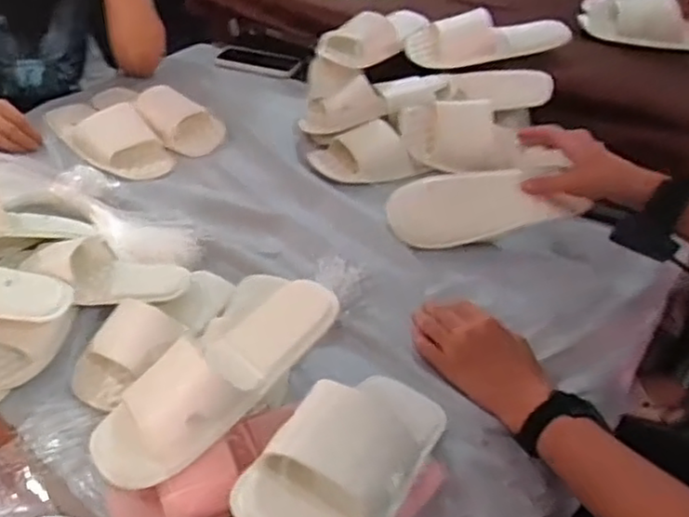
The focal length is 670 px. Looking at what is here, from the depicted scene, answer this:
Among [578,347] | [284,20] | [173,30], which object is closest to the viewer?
[578,347]

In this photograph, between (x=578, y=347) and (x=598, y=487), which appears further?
(x=578, y=347)

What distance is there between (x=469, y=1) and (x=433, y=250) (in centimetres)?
77.9

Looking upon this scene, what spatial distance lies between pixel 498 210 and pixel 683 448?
33.5 centimetres

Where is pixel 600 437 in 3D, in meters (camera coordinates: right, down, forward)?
(0.218, 0.160, 0.631)

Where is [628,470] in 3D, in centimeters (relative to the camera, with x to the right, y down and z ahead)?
(23.5, 18.4, 61.3)

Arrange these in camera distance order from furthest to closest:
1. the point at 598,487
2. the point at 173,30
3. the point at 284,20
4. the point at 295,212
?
the point at 173,30 → the point at 284,20 → the point at 295,212 → the point at 598,487

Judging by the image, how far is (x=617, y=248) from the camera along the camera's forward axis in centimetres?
85.8

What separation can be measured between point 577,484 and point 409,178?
1.510 ft

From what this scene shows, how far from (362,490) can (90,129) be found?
72.7cm

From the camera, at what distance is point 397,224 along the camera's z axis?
989 millimetres

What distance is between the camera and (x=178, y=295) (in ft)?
2.383

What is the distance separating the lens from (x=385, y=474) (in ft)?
1.765

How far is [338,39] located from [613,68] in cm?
43.7

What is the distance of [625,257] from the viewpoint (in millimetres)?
853

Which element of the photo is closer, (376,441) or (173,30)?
(376,441)

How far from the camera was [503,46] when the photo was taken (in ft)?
3.439

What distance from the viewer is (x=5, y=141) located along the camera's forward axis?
94.5 centimetres

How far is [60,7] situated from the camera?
3.584 feet

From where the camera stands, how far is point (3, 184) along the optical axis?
82.5 centimetres

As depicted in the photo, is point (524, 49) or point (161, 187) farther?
point (524, 49)

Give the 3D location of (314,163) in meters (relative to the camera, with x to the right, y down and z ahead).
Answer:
(-0.050, -0.136, 0.998)

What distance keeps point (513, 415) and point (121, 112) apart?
0.702m
